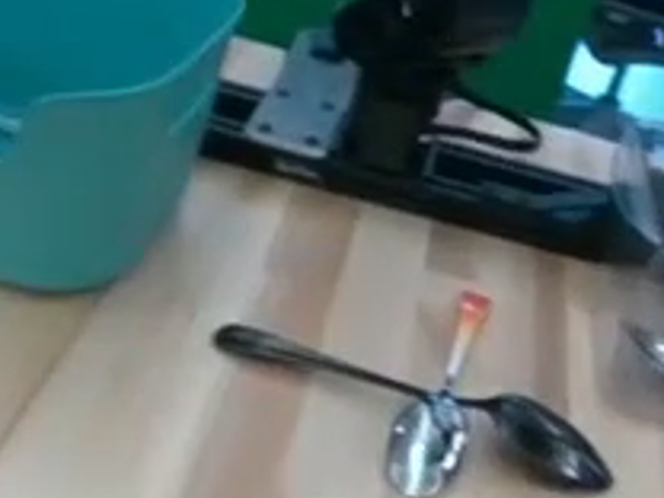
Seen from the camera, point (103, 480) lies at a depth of 41.8 cm.
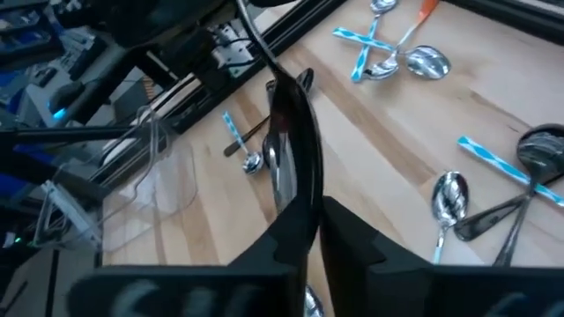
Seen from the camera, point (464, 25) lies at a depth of 39.2 cm.
